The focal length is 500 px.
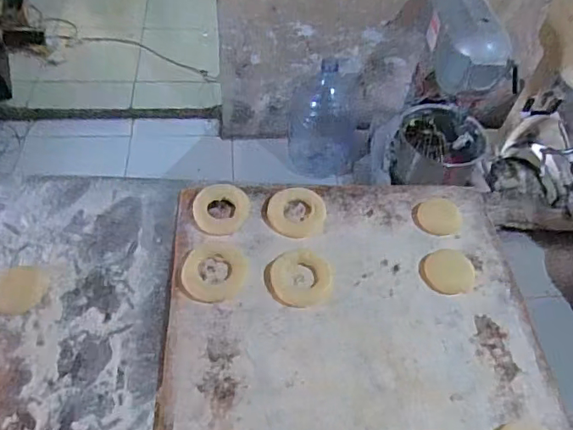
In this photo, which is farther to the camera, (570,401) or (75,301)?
(570,401)

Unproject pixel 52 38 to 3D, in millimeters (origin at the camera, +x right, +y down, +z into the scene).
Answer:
(-1133, -856, 2470)

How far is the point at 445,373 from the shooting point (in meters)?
0.542

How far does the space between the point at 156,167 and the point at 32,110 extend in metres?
0.624

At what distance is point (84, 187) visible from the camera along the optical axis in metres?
0.677

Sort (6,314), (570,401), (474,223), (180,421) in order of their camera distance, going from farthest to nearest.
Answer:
(570,401)
(474,223)
(6,314)
(180,421)

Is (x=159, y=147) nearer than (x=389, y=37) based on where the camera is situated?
No

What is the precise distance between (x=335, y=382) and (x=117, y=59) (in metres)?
2.159

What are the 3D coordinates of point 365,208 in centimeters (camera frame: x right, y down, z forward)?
(10.8, -0.9, 68.6)

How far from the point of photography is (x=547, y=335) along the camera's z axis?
170.5 cm

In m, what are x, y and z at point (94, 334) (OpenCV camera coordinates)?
(-0.212, 0.132, 0.561)

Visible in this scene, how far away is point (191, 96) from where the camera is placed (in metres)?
2.215

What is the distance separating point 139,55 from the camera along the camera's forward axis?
2.323m

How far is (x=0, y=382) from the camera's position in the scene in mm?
520

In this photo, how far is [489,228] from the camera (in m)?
0.679

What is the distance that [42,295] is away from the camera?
0.583m

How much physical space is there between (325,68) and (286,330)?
1.406 m

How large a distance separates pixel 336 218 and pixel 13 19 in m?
2.479

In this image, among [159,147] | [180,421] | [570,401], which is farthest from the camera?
[159,147]

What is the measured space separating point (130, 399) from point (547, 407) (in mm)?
430

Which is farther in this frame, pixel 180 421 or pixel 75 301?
pixel 75 301

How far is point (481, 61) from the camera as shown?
139.9 centimetres

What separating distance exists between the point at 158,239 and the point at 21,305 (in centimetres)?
16.8
